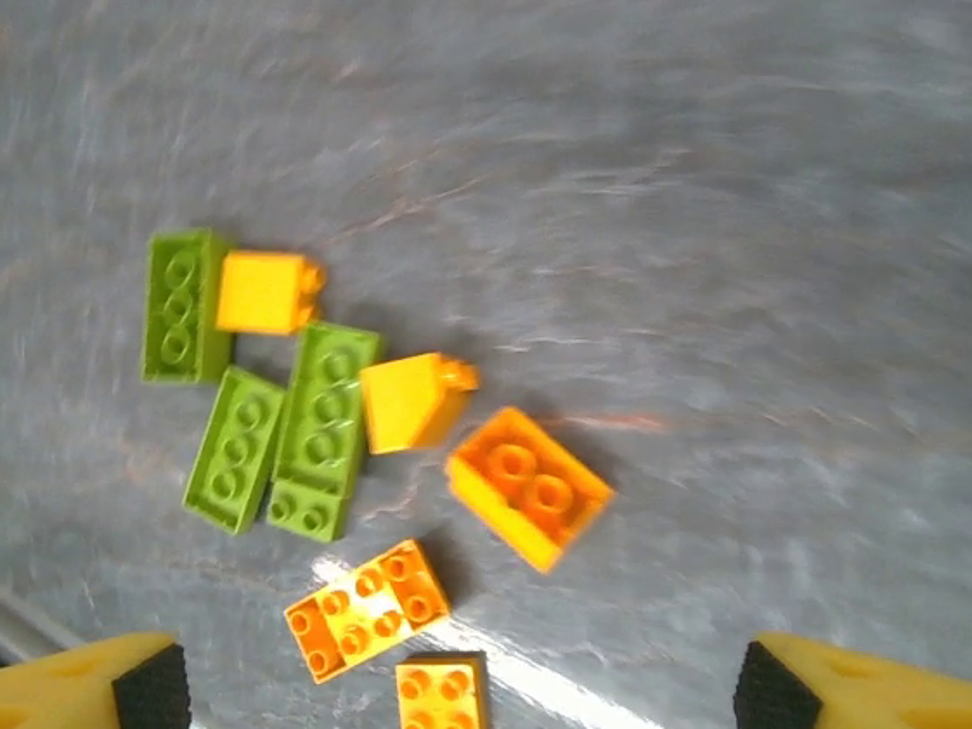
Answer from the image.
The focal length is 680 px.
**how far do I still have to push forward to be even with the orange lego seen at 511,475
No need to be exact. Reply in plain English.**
Ignoring sideways offset, the orange lego seen at 511,475 is ahead of the fingertips along the gripper's pointing direction by 5 inches.

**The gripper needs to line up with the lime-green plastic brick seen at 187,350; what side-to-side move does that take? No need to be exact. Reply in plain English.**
The lateral move that lines the hand up with the lime-green plastic brick seen at 187,350 is 5 inches left.

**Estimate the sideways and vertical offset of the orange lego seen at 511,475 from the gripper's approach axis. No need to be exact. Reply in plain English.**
To line the gripper up with the orange lego seen at 511,475 in its own frame, it should move 1 inch right and 2 inches down.

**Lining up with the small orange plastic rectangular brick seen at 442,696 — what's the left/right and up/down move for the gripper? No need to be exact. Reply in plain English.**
Centering the claw on the small orange plastic rectangular brick seen at 442,696 means moving it 0 inches left and 5 inches down.

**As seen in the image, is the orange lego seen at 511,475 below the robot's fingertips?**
No.

